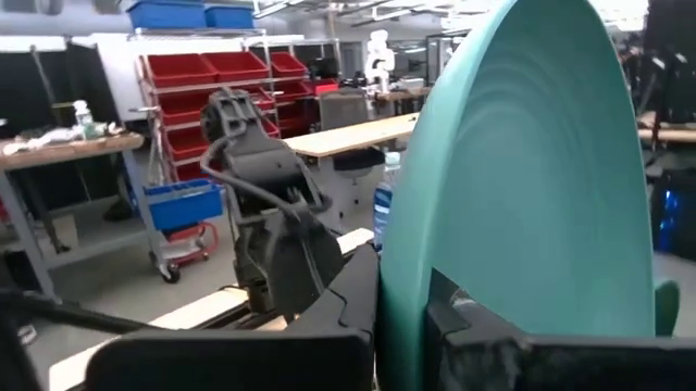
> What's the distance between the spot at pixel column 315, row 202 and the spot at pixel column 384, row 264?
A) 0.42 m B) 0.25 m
B)
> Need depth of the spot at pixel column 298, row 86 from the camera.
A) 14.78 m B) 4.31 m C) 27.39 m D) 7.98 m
B)
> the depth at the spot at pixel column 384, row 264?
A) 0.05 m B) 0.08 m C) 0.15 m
B)
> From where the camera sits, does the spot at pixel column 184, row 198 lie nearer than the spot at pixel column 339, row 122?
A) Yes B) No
A)
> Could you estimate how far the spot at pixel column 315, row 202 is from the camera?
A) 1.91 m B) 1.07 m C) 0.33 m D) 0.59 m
C)
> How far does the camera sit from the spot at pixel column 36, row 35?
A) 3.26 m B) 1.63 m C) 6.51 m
A)
